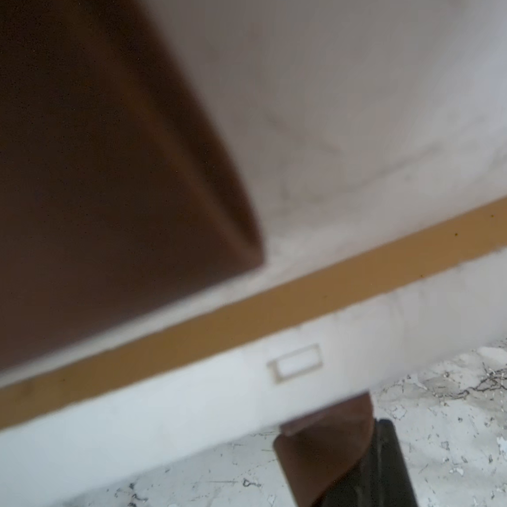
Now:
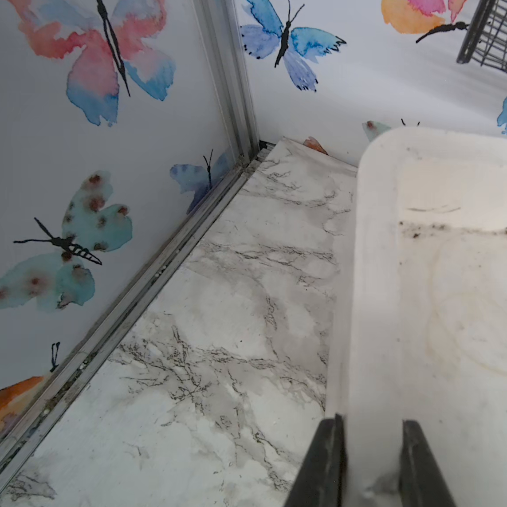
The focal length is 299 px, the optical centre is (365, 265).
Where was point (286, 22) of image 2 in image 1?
out of view
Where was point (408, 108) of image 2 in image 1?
out of view
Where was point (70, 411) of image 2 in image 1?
out of view
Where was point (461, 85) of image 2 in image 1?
out of view
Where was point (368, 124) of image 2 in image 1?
out of view
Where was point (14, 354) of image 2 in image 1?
out of view
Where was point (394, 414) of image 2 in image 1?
moved
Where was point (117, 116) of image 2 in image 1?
out of view
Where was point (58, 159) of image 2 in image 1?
out of view
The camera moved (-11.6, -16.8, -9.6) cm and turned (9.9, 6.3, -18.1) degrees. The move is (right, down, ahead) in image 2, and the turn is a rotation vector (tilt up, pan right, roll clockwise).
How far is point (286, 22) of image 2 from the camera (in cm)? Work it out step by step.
Match in image 1: out of view, so can't triangulate
Depth by eye ≈ 35.1 cm
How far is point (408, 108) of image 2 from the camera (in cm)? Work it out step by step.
Match in image 1: out of view, so can't triangulate
Depth by eye ≈ 39.1 cm
